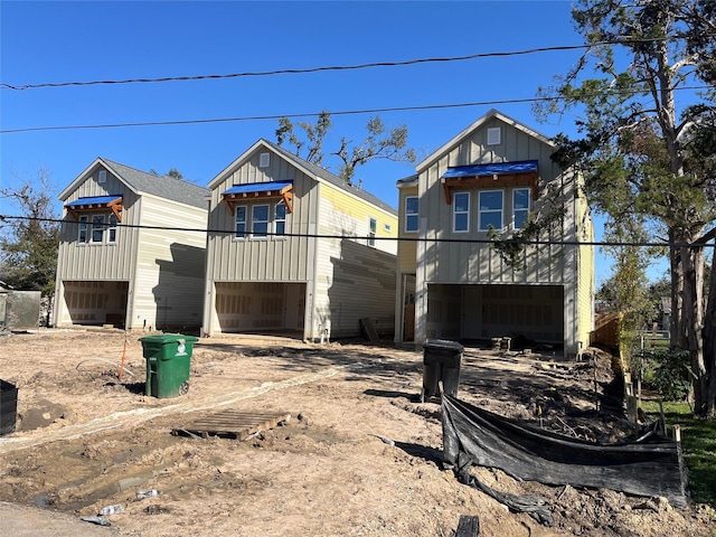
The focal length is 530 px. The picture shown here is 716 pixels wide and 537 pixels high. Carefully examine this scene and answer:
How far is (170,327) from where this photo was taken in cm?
2639

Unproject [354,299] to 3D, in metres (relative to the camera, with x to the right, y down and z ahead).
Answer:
(-0.18, 1.41, 24.30)

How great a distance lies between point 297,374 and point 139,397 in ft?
14.5

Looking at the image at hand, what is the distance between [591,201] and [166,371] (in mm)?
14147

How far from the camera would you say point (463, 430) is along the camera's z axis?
6.48 meters

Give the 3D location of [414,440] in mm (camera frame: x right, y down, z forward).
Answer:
(801, 2435, 7527)

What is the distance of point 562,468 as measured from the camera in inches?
249

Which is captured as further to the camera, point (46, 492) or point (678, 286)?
point (678, 286)

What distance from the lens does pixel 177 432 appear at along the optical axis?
7328mm

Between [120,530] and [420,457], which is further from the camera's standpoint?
[420,457]

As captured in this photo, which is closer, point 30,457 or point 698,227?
point 30,457

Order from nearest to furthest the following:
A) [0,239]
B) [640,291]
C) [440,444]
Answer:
[440,444] → [640,291] → [0,239]

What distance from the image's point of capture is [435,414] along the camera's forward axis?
9070 millimetres

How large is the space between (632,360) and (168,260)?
69.7 ft

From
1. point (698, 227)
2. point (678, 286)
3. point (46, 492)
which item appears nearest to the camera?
point (46, 492)

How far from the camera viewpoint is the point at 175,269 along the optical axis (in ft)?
89.7

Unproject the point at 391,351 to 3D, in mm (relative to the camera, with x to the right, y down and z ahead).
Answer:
(1220, 3081, 19625)

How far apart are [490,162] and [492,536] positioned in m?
15.9

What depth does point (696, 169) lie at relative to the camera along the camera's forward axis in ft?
61.5

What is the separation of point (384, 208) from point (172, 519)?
81.5 ft

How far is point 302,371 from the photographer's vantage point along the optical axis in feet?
45.2

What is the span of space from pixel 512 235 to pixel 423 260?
3538 mm

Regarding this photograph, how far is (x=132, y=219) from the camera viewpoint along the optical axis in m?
25.0
